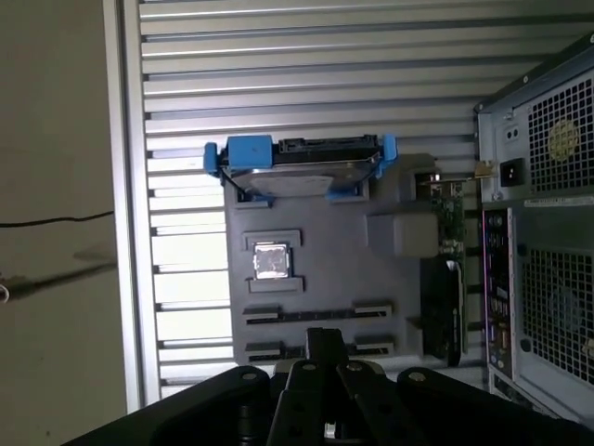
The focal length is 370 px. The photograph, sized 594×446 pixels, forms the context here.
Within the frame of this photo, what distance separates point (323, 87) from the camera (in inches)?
14.87

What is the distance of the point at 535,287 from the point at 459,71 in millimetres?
228

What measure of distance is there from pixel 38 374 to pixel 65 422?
179 millimetres

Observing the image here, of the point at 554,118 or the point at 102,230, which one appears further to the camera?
the point at 102,230

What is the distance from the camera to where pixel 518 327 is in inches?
12.56

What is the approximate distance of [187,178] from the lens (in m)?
0.378

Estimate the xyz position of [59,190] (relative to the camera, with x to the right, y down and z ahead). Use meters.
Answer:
(-0.769, -0.119, 1.175)

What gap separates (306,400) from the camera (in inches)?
3.58

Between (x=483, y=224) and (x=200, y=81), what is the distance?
1.063 ft

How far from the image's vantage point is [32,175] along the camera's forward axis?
117.5 cm

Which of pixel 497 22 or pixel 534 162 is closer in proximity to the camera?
pixel 534 162

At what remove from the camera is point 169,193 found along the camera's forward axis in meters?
0.379

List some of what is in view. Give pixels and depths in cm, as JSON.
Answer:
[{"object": "thin dark strip", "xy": [316, 315], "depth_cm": 37.0}, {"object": "dark expansion card", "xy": [445, 308], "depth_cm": 30.8}, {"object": "processor chip", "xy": [270, 261], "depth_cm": 36.2}, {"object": "grey holder", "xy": [325, 280], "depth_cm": 37.4}, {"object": "blue-framed hard drive", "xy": [297, 167], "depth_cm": 22.8}]

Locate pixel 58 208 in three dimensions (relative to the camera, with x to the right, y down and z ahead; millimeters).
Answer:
(-772, -59, 1175)

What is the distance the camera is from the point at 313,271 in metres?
0.374

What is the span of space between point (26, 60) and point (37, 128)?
22.0 cm

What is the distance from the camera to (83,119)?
3.847ft

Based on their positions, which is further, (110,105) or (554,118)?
(110,105)
